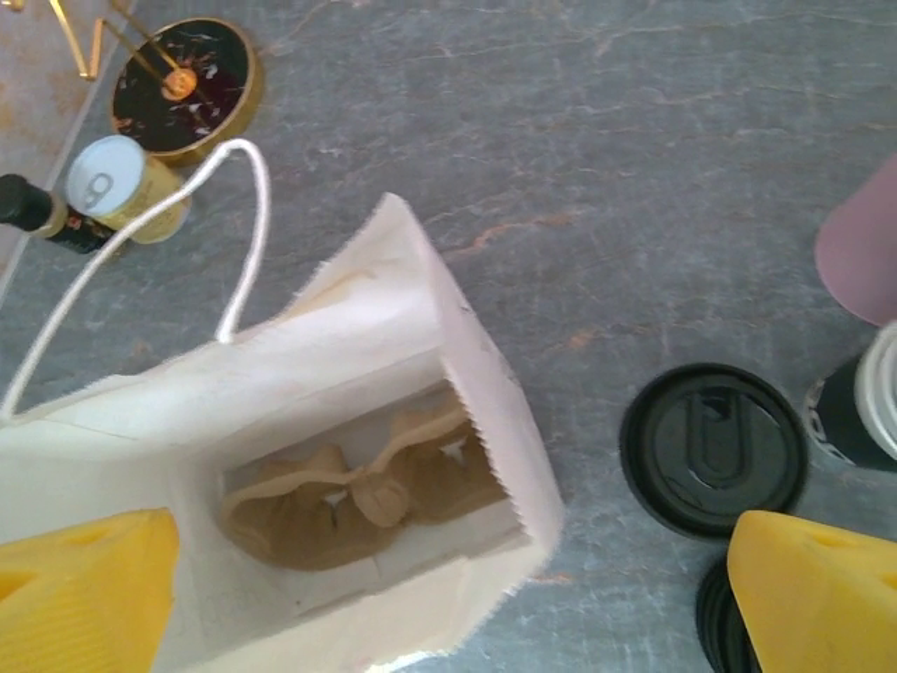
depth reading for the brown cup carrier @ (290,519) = 400 millimetres
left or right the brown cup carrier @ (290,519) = left
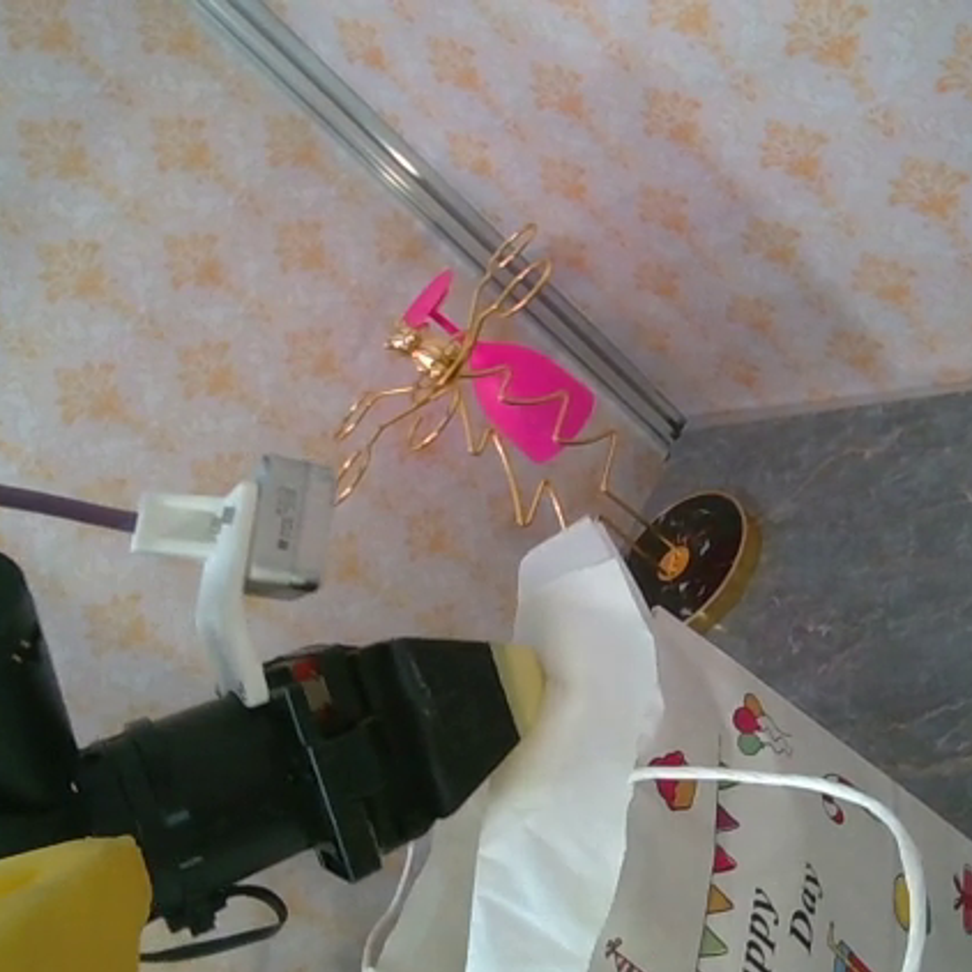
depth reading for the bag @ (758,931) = 322 millimetres
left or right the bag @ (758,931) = right
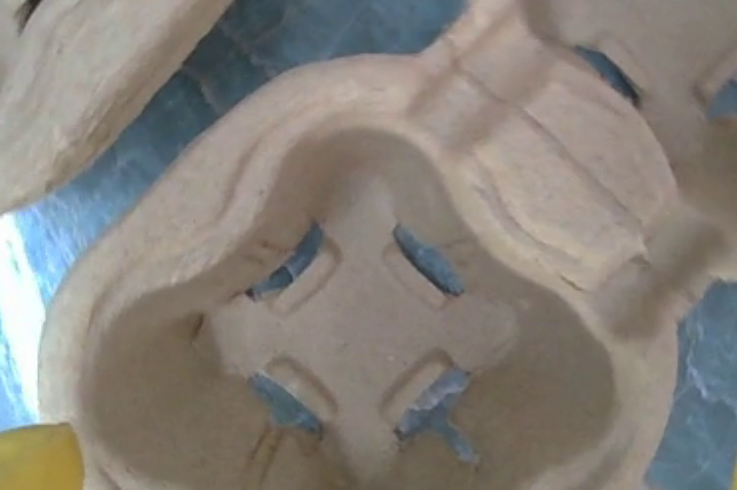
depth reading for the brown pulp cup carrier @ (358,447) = 182 millimetres
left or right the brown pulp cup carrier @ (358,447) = left
